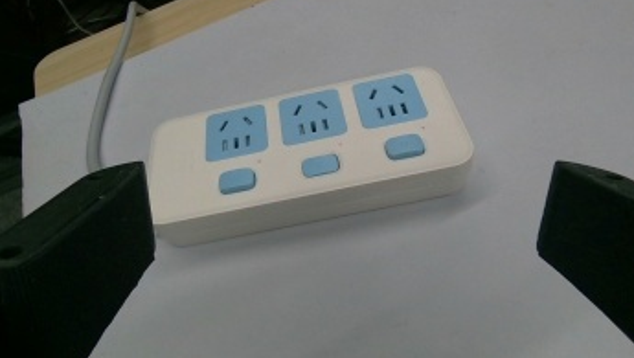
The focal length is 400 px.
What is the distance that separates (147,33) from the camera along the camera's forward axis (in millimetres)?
373

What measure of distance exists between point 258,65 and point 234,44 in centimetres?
3.5

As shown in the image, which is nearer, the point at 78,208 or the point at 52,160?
the point at 78,208

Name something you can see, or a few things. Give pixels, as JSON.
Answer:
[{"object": "cable", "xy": [105, 89]}]

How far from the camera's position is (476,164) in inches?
8.54

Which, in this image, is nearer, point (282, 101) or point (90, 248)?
point (90, 248)

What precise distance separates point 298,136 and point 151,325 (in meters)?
0.119

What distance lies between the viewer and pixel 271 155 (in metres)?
0.205

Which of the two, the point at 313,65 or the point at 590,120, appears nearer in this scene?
the point at 590,120

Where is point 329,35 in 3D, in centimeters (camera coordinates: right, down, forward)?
(1.0, -10.8, 29.8)

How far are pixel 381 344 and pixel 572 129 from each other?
0.158 metres

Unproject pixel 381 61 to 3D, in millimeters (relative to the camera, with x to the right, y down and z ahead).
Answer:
(44, -81, 273)

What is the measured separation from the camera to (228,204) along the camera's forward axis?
0.193 m

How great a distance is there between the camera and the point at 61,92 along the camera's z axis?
0.311 metres

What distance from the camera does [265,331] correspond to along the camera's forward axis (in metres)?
0.186

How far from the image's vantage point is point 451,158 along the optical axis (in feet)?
0.615

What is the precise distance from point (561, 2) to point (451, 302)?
0.234m

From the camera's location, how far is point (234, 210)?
0.628 feet
